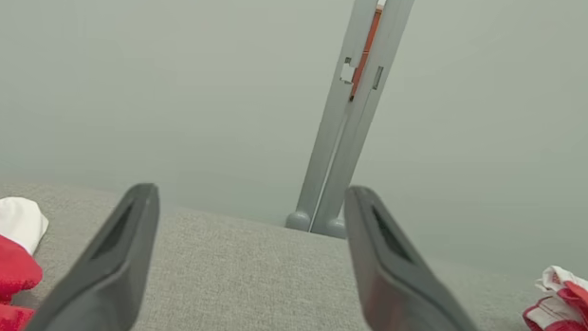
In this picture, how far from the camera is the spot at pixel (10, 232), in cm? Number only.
31.9

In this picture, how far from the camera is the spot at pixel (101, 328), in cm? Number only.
6.9

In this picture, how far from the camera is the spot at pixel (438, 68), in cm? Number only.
71.3

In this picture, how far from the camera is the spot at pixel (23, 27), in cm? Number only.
65.0

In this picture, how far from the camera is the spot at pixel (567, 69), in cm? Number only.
72.4

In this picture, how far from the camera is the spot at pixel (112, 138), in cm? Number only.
72.2

